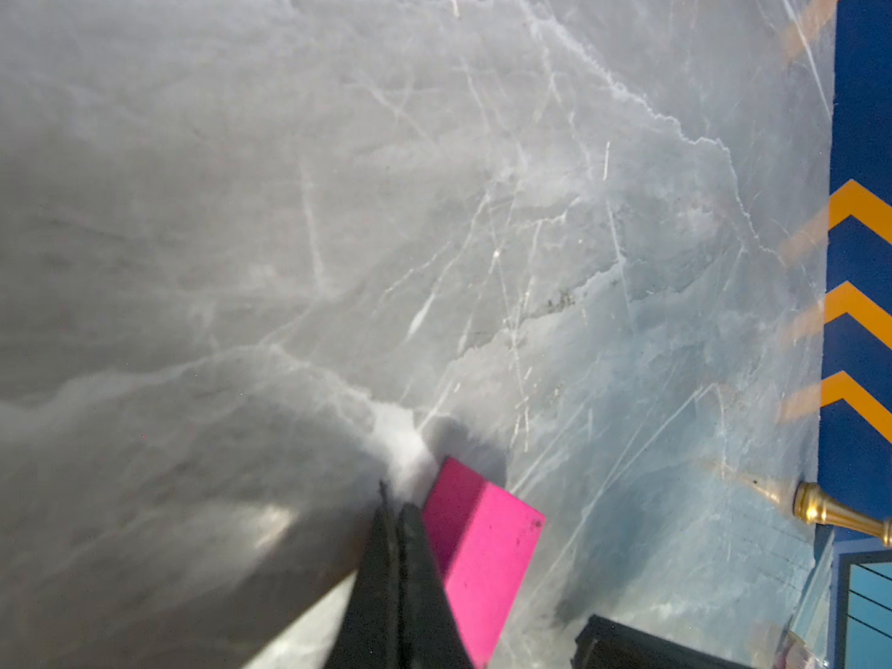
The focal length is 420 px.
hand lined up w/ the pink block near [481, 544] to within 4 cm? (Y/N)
Y
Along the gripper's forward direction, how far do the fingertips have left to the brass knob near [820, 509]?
15.0 cm
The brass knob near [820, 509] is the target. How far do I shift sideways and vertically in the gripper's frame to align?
32.2 cm right and 19.3 cm down
